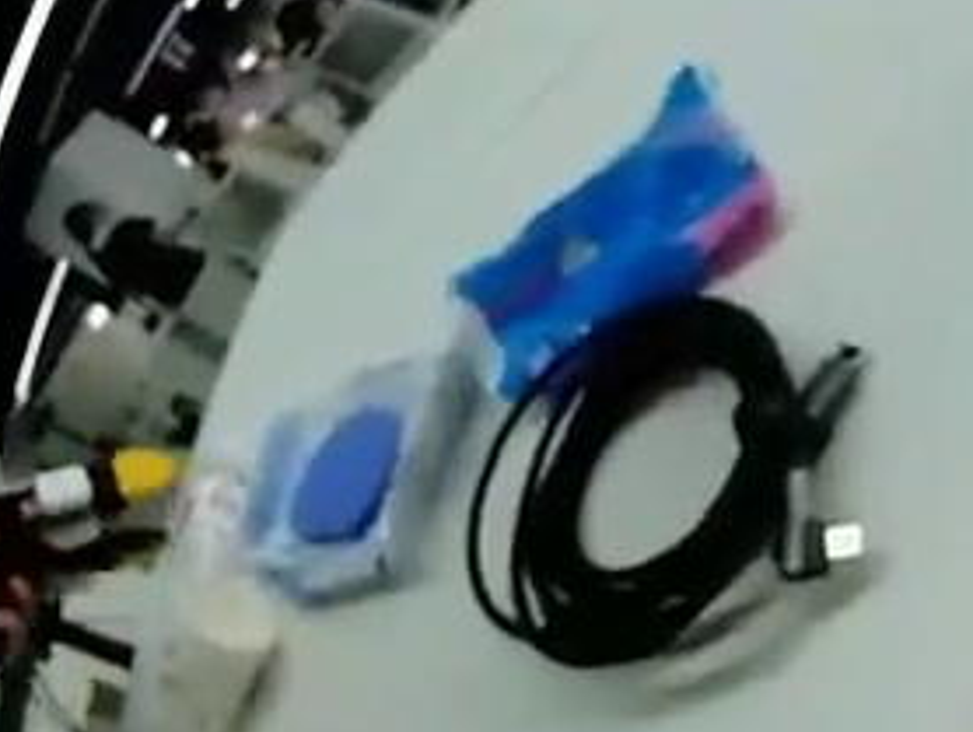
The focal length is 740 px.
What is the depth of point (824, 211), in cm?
20.6
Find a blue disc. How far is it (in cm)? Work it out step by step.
Location: (348, 471)
Edge pixels: (320, 543), (375, 406)
Apparent size = sqrt((375 - 320)^2 + (543 - 406)^2) = 148 px
Actual size ≈ 7.6 cm
Distance = focal length * actual size / apparent size = 740 * 7.6 / 148 = 38.0 cm
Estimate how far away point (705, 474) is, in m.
0.198
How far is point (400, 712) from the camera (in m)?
0.257
